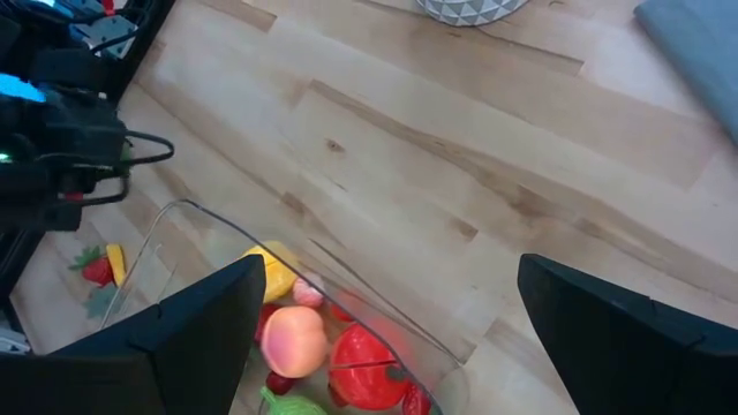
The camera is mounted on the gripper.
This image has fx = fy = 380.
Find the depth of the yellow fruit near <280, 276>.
30.6 cm.
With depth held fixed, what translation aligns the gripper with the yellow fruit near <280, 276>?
Left 8.1 cm, then down 10.4 cm.
